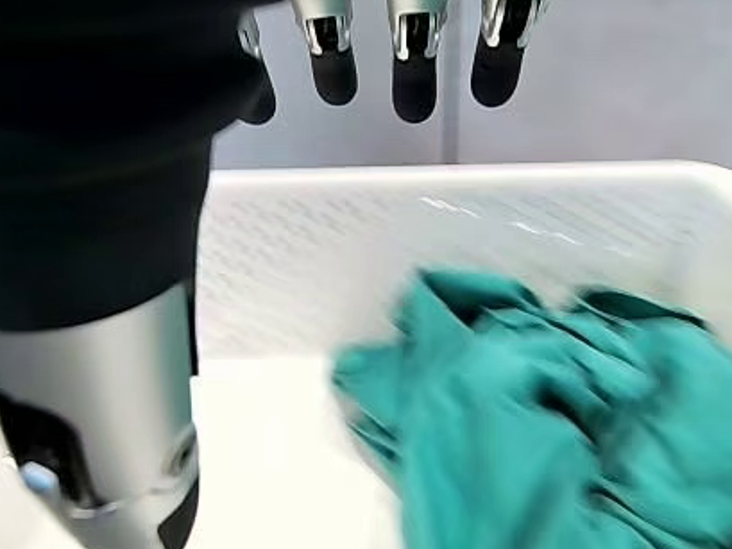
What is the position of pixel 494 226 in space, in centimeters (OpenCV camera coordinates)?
(7.5, -2.8, 32.8)

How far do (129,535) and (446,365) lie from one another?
0.210 meters

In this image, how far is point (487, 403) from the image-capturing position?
0.250 m

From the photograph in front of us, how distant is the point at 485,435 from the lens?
24.0 centimetres

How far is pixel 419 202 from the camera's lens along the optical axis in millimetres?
326

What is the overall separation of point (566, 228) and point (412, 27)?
186mm

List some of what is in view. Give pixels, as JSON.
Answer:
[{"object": "cloth", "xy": [600, 467]}]

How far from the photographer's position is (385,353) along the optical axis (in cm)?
36.0

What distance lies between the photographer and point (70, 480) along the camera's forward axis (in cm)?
7.2

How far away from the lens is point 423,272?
34.0 cm

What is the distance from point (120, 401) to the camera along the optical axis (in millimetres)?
70

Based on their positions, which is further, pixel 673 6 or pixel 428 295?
pixel 673 6

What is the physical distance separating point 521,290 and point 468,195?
6.3cm

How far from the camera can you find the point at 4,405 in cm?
6.2

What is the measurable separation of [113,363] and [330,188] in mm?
268

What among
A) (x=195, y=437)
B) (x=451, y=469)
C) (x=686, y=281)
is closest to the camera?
(x=195, y=437)

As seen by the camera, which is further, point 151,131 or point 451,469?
point 451,469

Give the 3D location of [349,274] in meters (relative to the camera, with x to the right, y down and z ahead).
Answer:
(-0.010, 0.000, 0.353)
